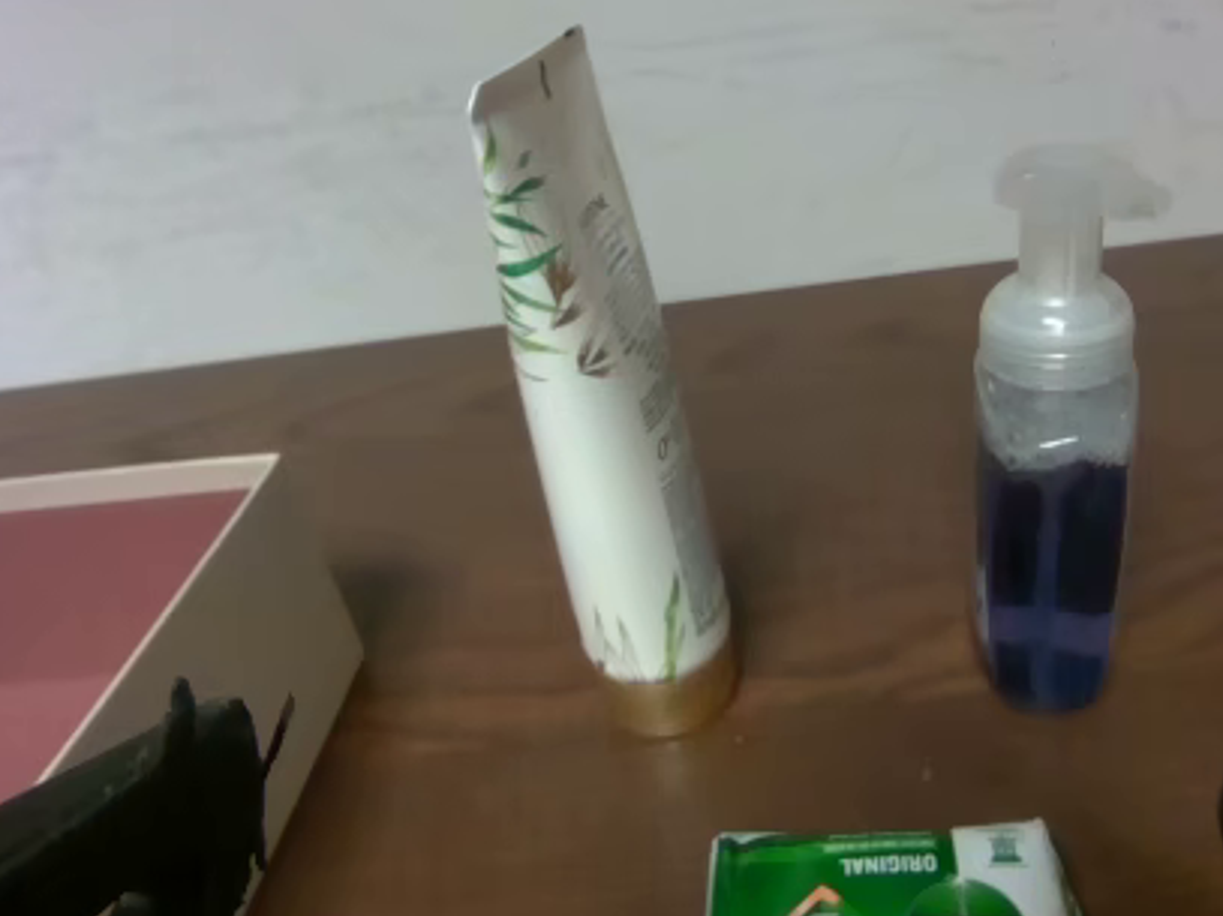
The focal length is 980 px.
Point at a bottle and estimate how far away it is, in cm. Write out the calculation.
Pixel: (1059, 316)
Endpoints: (977, 419), (1135, 437)
Size in pixels = √((1135 - 977)² + (437 - 419)²) = 159 px
Real size ≈ 4.3 cm
Distance from the camera = focal length × real size / size in pixels = 980 × 4.3 / 159 = 26.5 cm
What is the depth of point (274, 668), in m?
0.305
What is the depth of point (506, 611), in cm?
38.1
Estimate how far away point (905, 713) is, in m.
0.314
